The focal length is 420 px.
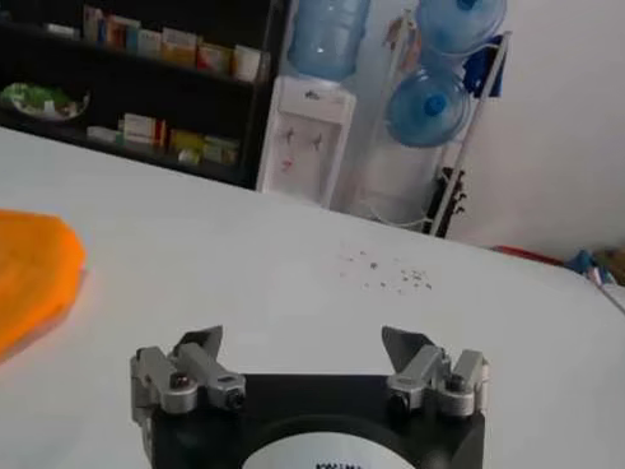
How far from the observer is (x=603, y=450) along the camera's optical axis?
34.2 cm

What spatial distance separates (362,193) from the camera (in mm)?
1979

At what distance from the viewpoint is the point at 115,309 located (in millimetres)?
345

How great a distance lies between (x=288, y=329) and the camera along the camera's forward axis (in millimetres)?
380

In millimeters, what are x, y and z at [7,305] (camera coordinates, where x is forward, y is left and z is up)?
(283, 220, -51)

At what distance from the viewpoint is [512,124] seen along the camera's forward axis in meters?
1.86

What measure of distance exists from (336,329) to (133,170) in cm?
42.4

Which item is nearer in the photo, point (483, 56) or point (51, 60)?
point (483, 56)

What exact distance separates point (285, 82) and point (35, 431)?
1.41 m

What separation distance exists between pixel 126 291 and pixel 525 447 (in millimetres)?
350

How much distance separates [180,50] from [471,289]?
5.317 ft

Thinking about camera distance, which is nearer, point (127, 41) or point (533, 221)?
point (127, 41)

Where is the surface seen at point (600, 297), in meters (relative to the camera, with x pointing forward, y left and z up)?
(0.610, -0.403, -0.089)

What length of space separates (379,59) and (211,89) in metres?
0.74

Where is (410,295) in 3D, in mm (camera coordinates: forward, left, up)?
(489, -112, -70)

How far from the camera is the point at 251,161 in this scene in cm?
183.7

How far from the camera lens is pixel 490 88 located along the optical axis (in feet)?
4.79

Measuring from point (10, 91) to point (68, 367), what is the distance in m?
1.91

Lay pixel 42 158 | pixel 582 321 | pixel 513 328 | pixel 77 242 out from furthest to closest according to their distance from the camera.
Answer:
pixel 42 158 > pixel 582 321 > pixel 513 328 > pixel 77 242

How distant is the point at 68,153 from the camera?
63.3cm

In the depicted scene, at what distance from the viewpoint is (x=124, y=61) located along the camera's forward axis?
1815mm

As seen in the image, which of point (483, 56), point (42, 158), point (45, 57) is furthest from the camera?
point (45, 57)

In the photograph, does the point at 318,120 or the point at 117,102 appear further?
the point at 117,102
